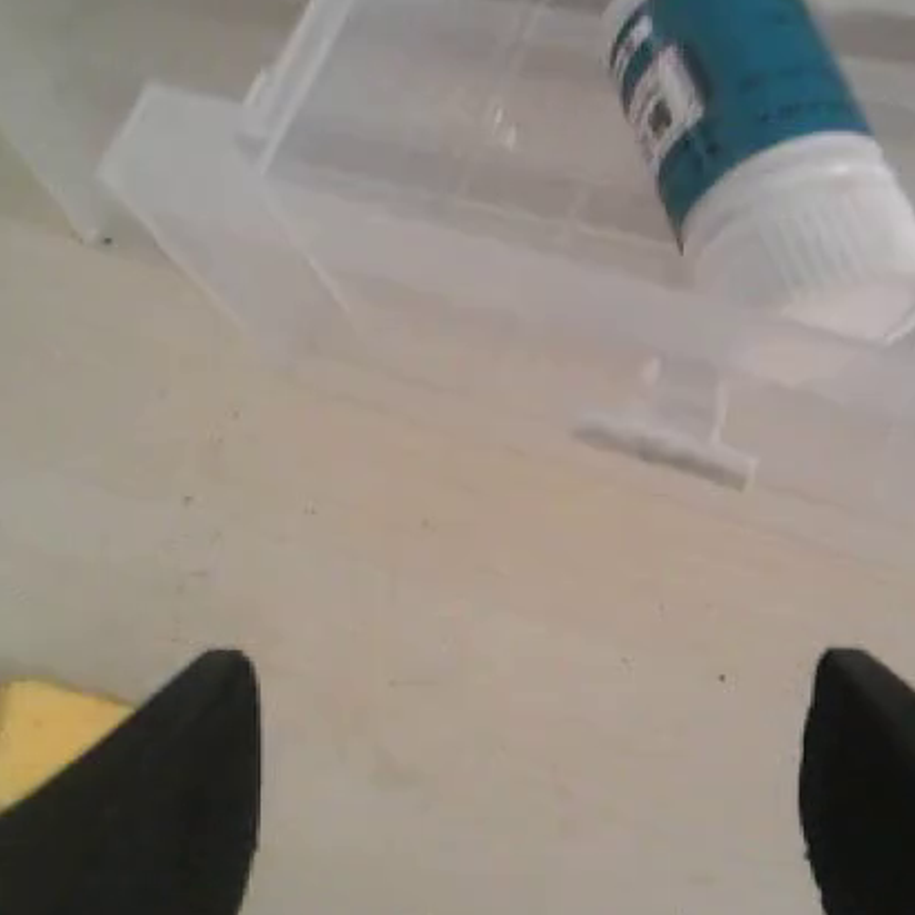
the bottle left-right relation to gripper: right
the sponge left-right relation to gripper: left
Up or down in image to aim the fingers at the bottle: up
